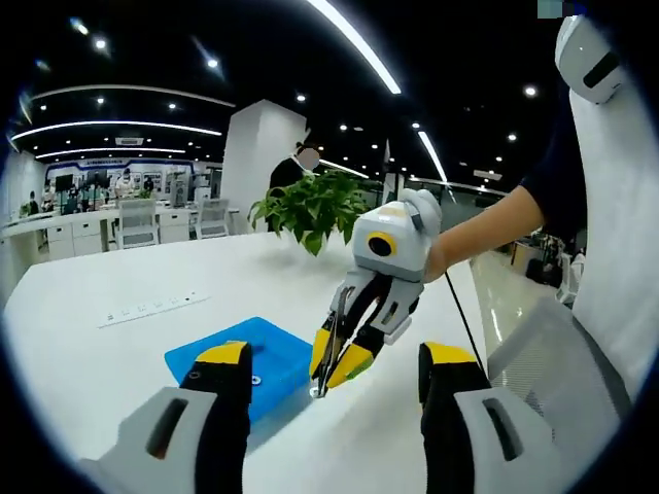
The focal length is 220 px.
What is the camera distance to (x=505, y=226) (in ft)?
0.724

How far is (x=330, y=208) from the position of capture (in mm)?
680

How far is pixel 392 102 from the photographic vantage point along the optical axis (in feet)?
9.822

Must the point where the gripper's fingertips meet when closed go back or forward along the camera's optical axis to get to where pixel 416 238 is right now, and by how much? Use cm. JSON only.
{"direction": "forward", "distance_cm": 6.8}

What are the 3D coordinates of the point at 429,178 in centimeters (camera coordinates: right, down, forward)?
(265.7, -191.5, 540.6)

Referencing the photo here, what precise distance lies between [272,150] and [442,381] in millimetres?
3785

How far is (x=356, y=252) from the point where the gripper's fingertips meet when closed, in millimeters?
121

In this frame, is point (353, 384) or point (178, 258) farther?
point (178, 258)

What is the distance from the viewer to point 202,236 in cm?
245.4

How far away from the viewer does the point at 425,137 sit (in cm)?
381.7

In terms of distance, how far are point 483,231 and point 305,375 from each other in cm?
29.9

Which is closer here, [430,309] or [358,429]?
[358,429]

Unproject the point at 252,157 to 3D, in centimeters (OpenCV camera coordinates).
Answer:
(-128.8, -142.1, 307.1)

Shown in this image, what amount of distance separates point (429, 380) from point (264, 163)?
3.637 metres

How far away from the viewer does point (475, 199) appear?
194.56 inches

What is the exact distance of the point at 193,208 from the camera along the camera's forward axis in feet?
8.114

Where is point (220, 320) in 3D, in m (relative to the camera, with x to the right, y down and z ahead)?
(-0.219, 0.141, 0.363)

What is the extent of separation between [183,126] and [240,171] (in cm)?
240.8

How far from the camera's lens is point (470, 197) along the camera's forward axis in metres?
5.003

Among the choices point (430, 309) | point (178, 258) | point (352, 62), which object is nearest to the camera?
point (430, 309)

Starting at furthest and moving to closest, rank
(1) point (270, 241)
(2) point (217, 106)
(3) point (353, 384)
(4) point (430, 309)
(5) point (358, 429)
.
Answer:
(2) point (217, 106) > (1) point (270, 241) > (4) point (430, 309) > (3) point (353, 384) > (5) point (358, 429)

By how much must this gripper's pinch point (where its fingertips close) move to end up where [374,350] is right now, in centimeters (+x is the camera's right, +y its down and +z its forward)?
(3.2, 3.2, 5.9)

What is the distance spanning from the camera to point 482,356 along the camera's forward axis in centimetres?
31.0

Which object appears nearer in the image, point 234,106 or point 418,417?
point 418,417

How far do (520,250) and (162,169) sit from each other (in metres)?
9.183

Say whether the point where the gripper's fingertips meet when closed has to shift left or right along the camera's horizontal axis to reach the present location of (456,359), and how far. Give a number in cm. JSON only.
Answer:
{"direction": "right", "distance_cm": 5.5}

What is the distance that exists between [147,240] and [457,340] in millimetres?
2626
